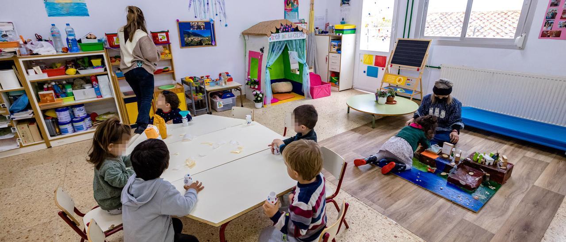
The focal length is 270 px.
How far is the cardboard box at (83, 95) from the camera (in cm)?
415.2
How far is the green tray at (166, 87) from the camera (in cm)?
491.0
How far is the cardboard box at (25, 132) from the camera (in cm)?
383.6
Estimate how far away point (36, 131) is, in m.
3.893
